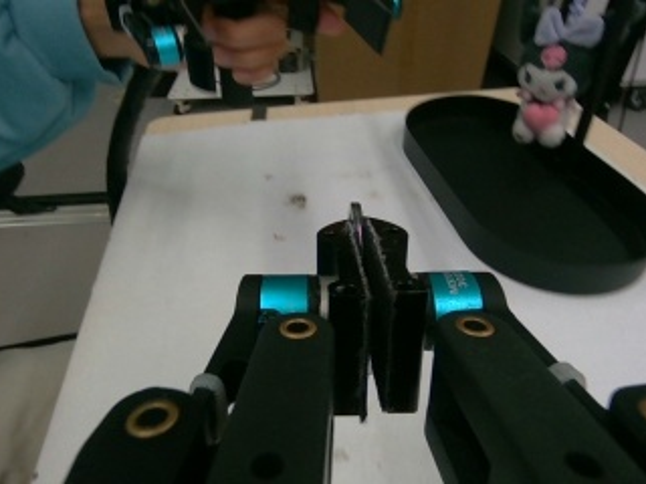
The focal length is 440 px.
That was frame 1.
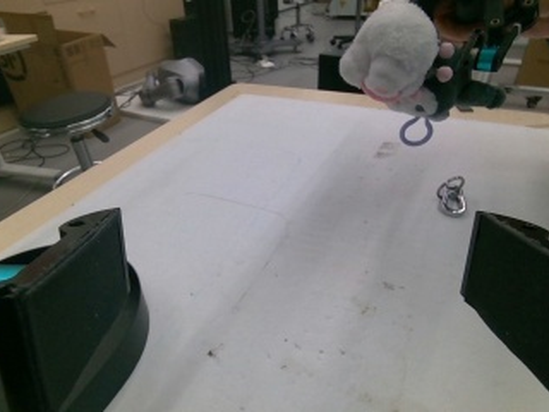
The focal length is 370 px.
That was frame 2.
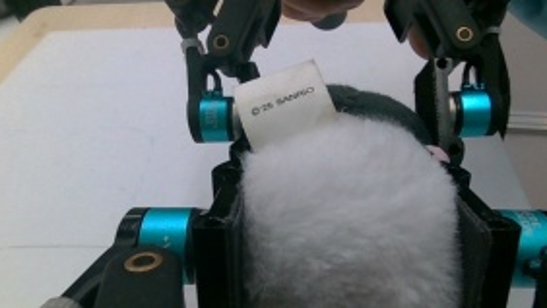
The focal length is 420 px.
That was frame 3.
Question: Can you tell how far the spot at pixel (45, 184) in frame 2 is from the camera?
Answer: The estimated depth of the spot at pixel (45, 184) in frame 2 from the camera is 167.9 cm.

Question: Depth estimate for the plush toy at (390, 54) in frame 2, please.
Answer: The estimated depth of the plush toy at (390, 54) in frame 2 from the camera is 23.1 cm.

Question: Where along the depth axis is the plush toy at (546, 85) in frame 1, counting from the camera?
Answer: The plush toy at (546, 85) in frame 1 is at a depth of 39.0 cm.

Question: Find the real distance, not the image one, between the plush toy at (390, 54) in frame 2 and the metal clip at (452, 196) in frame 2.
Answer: The plush toy at (390, 54) in frame 2 and the metal clip at (452, 196) in frame 2 sit about 21.6 cm from each other.

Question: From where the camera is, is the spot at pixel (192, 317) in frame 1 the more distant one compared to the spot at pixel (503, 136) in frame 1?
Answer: No

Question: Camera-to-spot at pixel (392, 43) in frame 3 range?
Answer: The spot at pixel (392, 43) in frame 3 has a depth from the camera of 47.7 cm.

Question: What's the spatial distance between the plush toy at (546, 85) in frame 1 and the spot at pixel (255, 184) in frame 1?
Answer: Straight-line distance, the plush toy at (546, 85) in frame 1 to the spot at pixel (255, 184) in frame 1: 28.1 cm.

